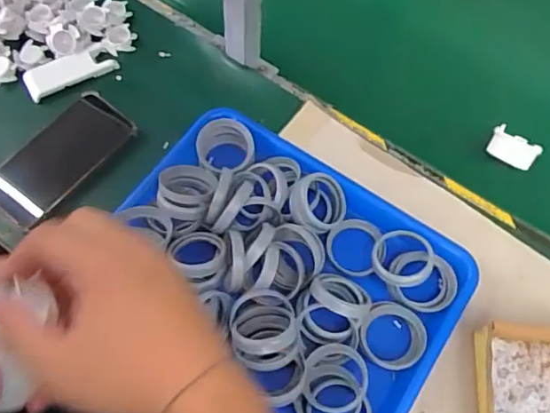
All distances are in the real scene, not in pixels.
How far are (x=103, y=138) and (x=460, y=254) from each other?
1.341ft

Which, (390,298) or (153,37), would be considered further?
(153,37)

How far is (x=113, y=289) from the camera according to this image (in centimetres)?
29.9

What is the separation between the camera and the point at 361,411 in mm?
490

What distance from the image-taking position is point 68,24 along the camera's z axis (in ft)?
2.197

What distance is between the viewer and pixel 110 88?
668mm

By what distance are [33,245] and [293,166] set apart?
32.5 cm

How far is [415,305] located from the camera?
536mm

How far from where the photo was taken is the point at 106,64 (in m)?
0.671

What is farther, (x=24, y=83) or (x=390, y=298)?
(x=24, y=83)

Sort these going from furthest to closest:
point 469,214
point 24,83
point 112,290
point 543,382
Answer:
point 24,83 → point 469,214 → point 543,382 → point 112,290

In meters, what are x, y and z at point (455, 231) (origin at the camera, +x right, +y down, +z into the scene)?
(0.190, 0.026, 0.581)

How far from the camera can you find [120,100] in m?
0.663

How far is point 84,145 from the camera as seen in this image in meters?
0.628

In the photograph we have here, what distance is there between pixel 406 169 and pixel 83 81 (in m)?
0.398

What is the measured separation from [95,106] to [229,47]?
0.564 feet

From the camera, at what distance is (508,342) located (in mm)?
527

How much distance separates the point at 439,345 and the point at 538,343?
0.326ft

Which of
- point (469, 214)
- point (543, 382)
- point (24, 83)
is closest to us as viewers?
point (543, 382)

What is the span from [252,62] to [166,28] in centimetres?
12.7

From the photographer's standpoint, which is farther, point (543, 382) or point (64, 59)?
point (64, 59)

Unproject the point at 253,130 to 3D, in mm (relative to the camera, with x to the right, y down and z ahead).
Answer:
(-24, -84, 605)

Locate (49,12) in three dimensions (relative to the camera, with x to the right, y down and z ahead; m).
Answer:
(-0.284, -0.243, 0.688)
